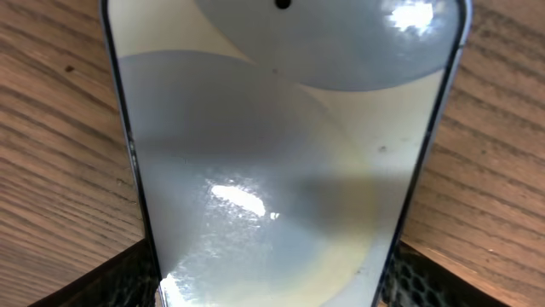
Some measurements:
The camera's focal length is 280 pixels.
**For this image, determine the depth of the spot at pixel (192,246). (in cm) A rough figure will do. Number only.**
8

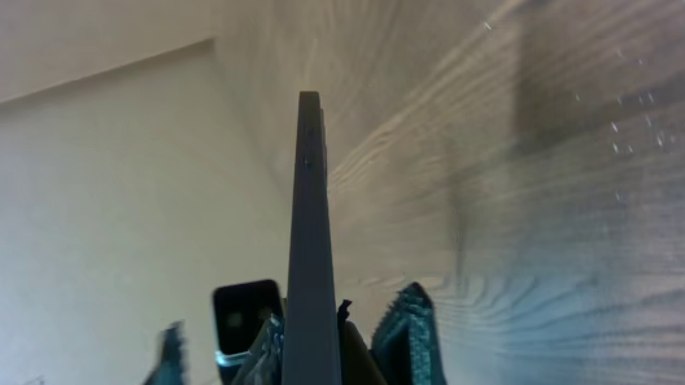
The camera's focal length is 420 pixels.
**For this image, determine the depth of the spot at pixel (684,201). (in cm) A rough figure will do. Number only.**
20

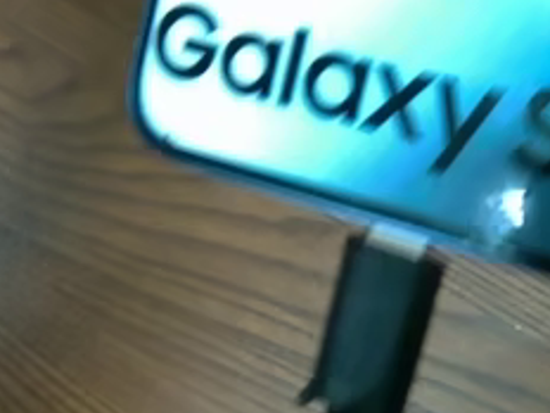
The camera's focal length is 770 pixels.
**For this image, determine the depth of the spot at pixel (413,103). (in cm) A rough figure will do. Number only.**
8

